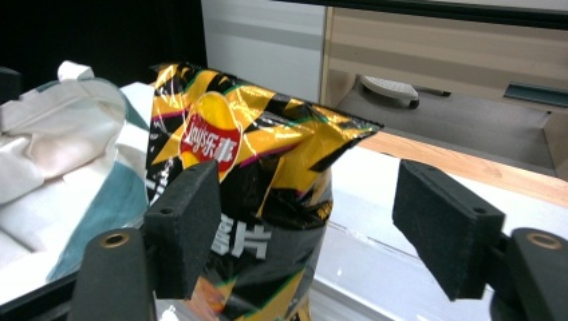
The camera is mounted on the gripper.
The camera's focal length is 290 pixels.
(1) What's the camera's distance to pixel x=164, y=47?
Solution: 1525 millimetres
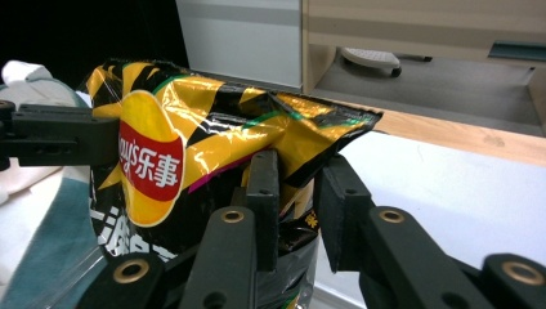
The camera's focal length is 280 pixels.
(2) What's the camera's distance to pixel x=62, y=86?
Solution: 263 millimetres
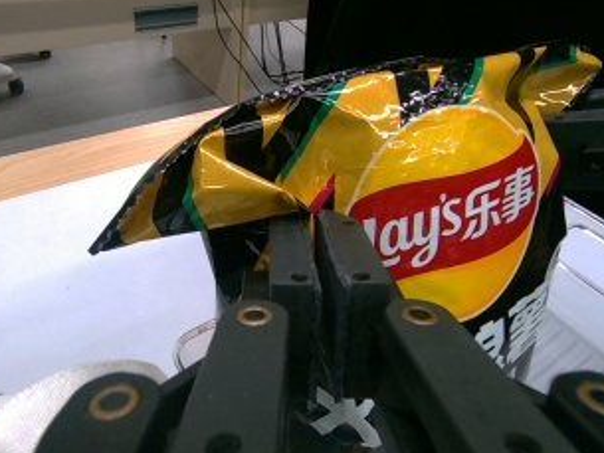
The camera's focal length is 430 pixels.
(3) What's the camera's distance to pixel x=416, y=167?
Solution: 119 millimetres
